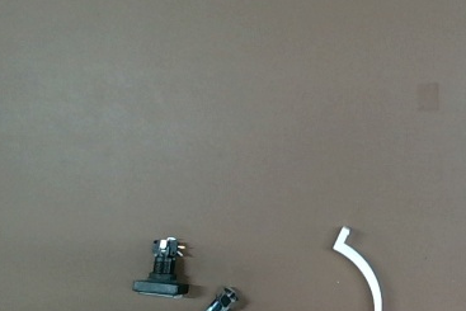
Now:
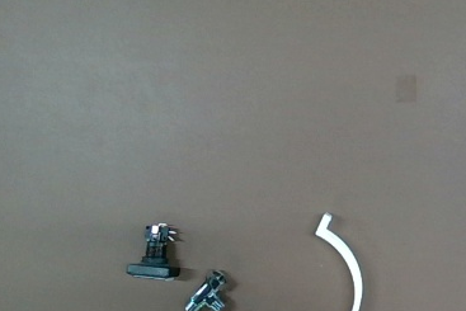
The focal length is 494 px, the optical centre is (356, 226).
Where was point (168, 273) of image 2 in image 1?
[176, 290]
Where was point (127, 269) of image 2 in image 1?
[133, 286]
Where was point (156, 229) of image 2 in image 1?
[165, 243]
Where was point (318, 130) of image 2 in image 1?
[335, 139]
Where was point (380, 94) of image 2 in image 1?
[400, 102]
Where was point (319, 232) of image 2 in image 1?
[336, 247]
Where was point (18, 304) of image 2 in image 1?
out of view
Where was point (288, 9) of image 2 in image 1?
[305, 15]
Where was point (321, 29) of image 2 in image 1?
[340, 36]
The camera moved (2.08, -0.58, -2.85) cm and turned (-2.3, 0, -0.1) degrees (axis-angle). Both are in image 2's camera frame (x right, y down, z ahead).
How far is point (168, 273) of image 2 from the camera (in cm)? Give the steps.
Match in image 1: (176, 290)
Lens distortion: small
Corrected for the turn = (176, 290) rotated by (2.3, 0, 0.1) degrees = (177, 270)
Shift in x = 177 − 168 = 9 px, too small to triangulate
Depth ≈ 57.3 cm
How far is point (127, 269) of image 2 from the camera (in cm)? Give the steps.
Match in image 1: (133, 286)
Lens distortion: small
Corrected for the turn = (133, 286) rotated by (2.3, 0, 0.1) degrees = (134, 266)
Shift in x = 134 − 127 = 7 px, too small to triangulate
Depth ≈ 57.4 cm
